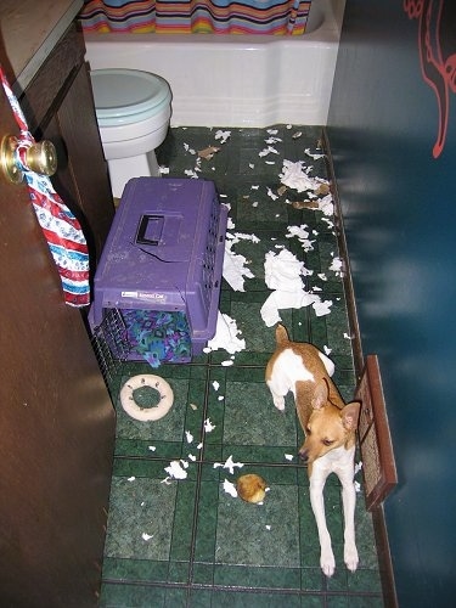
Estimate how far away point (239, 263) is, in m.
2.29
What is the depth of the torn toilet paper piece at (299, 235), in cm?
243.9
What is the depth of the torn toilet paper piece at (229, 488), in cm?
163.6
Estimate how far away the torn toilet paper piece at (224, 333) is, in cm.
201.6
